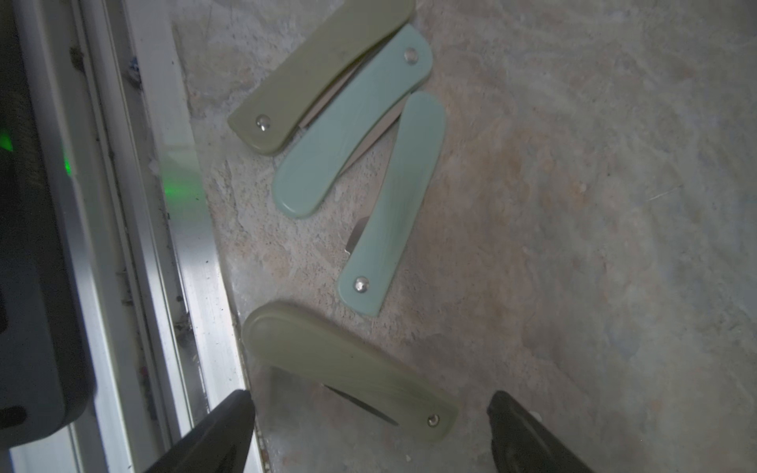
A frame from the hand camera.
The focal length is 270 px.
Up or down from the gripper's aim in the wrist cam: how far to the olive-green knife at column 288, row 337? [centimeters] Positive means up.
+0.7
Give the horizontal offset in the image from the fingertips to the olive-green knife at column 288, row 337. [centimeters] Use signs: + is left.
+3.4
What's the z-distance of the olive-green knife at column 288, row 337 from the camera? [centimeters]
11.1
